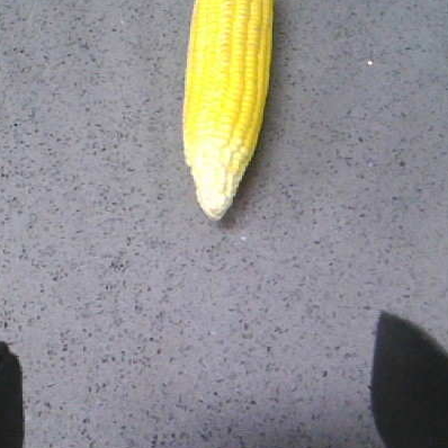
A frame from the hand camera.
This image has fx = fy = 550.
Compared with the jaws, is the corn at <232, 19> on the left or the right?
right
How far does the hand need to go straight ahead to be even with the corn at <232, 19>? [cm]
23.4 cm
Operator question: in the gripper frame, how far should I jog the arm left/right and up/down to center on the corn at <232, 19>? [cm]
1.9 cm right, 6.9 cm up
